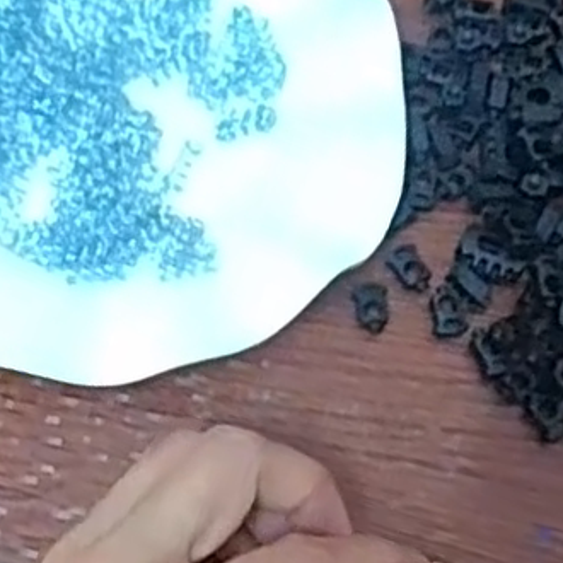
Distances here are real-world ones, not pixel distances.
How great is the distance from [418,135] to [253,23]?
67 millimetres

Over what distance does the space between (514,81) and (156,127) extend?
0.394 ft

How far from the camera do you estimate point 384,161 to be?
0.324 m

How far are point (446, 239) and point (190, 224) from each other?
0.083 metres

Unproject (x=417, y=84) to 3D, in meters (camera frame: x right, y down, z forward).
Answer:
(0.045, -0.066, 0.351)

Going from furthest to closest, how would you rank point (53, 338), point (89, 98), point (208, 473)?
point (89, 98)
point (53, 338)
point (208, 473)

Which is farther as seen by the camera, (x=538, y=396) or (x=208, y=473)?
(x=538, y=396)

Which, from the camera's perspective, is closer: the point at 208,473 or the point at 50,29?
the point at 208,473

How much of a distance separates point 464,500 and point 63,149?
16.7 centimetres

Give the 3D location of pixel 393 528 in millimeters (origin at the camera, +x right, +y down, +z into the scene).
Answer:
(33, 72, 304)

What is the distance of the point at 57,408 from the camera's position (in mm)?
311

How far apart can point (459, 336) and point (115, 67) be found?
0.143m

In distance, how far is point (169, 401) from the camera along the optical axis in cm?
31.9

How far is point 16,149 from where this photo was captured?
0.332 meters

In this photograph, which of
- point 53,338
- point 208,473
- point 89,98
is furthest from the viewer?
point 89,98

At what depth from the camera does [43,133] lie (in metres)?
0.335

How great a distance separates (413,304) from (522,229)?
4.2 centimetres

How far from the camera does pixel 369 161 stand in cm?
32.6

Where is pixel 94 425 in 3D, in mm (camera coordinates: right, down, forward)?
(-57, 44, 314)

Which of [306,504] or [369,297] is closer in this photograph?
[306,504]

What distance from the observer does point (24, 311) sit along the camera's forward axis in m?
0.309

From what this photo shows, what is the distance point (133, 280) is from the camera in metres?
0.318

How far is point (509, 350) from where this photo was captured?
0.319m
